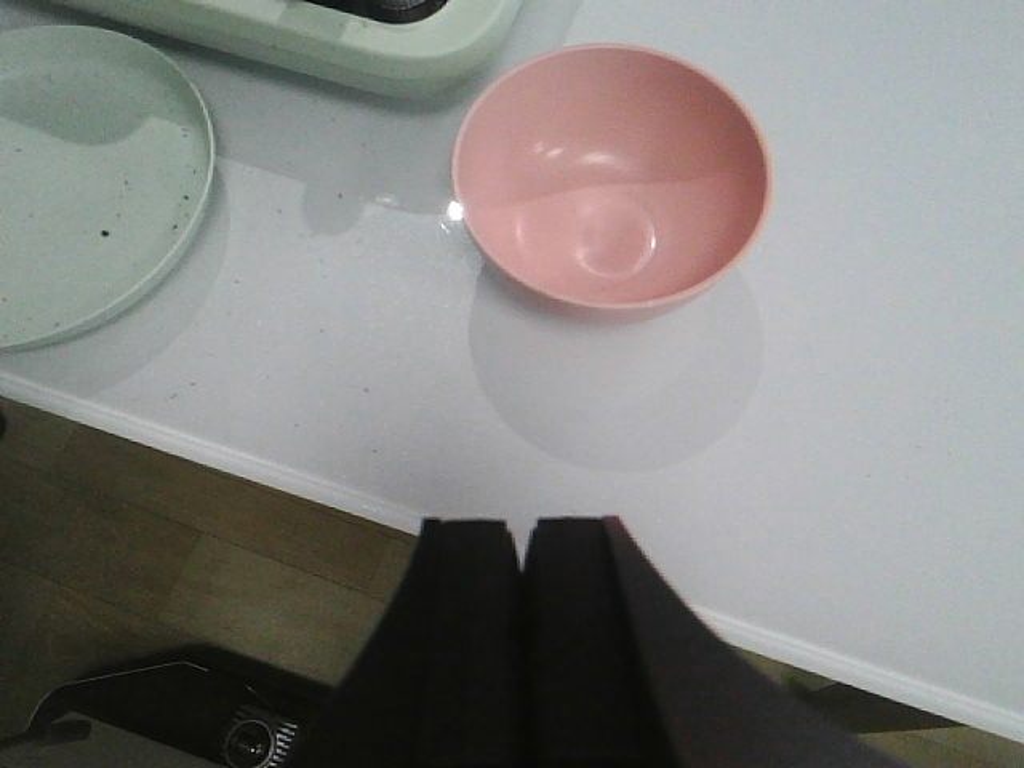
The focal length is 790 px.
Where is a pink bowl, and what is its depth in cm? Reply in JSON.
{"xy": [610, 168], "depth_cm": 37.9}
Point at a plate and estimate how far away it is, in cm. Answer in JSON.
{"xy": [104, 124], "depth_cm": 40.6}
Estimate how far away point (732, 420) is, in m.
0.353
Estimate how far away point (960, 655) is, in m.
0.317
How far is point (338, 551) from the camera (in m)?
1.111
